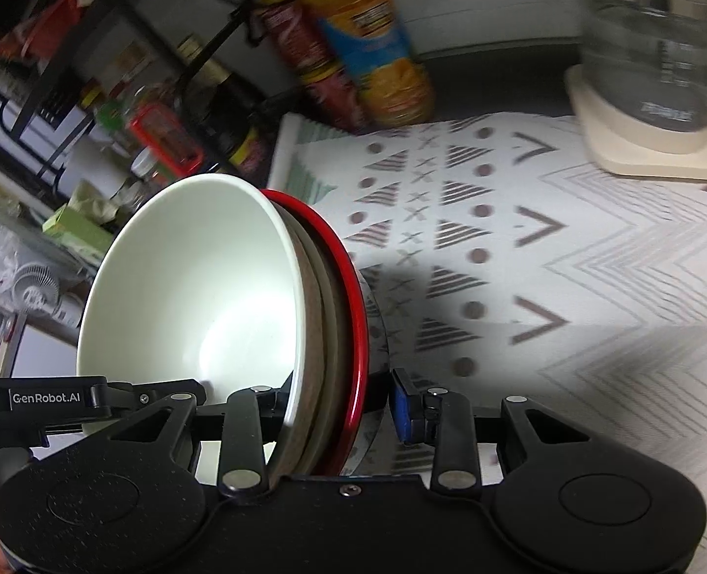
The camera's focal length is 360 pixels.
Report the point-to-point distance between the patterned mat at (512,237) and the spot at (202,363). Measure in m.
~0.242m

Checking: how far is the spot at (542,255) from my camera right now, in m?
~0.254m

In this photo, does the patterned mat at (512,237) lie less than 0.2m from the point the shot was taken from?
no

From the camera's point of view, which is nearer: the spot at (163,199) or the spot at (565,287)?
the spot at (163,199)

